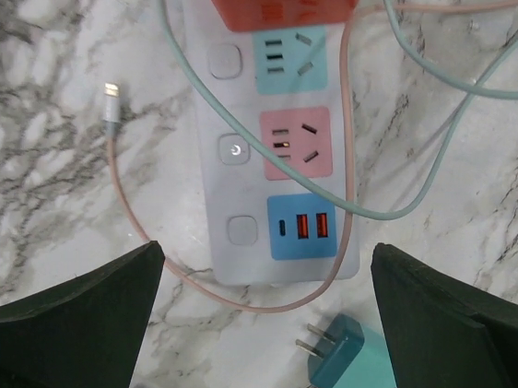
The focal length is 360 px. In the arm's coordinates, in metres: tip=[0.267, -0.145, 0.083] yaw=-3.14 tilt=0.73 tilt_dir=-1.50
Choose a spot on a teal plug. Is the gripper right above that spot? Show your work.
Teal plug: at (349, 364)
Where the gripper would land: (275, 233)
Offset right in the image ≈ 0.041 m
Offset up in the image ≈ -0.077 m
Image right, in the arm's axes = (cos(yaw), sin(yaw)) = (cos(-3.14), sin(-3.14)) = (-1.000, -0.002)
Image up, in the arm's axes = (-sin(yaw), cos(yaw)) = (0.002, -1.000)
Move = offset right * image right + offset up * image up = 0.041 * (-1.000, -0.002) + (-0.077) * (0.002, -1.000) = (-0.041, 0.077) m
Target = tip + move = (0.267, -0.145) + (-0.041, 0.077) = (0.226, -0.068) m
Distance to move = sqrt((-0.041)^2 + 0.077^2) = 0.087 m
Lined up (within 0.02 m)? 0.087 >= 0.02, so no
